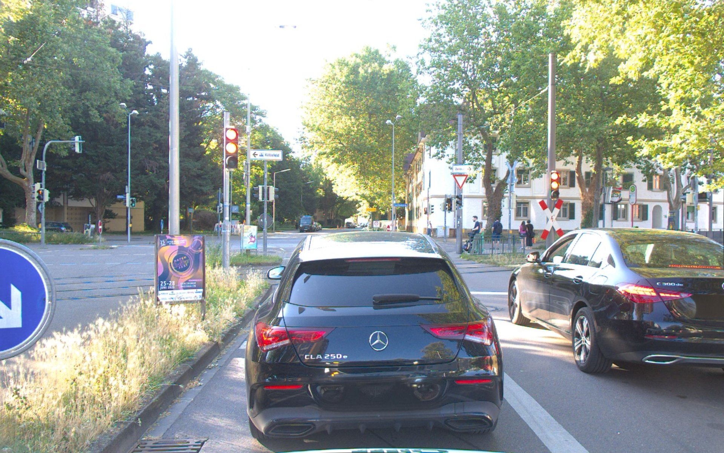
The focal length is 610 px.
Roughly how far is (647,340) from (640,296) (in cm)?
37

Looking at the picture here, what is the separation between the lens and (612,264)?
6.09 m

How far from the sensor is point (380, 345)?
11.5ft

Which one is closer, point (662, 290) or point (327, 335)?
point (327, 335)

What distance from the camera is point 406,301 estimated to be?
3.71 m

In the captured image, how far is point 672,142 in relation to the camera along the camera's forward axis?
48.3 ft

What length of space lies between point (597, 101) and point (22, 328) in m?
34.8

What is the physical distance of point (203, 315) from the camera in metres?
8.24

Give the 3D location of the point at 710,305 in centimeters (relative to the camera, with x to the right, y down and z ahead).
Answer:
(283, 65, 502)

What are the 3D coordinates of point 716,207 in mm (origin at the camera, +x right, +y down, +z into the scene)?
(37312, -1605, 65123)

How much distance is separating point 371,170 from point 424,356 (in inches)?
2377

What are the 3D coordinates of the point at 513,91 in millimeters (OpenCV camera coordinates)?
(8692, -7487, 36386)

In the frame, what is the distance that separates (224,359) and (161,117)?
5639 cm

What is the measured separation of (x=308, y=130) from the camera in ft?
213

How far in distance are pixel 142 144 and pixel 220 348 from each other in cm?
5122

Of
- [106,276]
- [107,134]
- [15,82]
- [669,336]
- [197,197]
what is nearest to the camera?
[669,336]

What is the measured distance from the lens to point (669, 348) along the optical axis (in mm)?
5277

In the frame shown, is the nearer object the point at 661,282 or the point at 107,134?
the point at 661,282

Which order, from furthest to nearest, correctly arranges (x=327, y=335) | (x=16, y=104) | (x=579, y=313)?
(x=16, y=104) → (x=579, y=313) → (x=327, y=335)

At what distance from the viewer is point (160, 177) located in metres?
55.9

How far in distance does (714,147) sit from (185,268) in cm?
1306

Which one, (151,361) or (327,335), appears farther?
(151,361)

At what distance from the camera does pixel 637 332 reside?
5442 mm
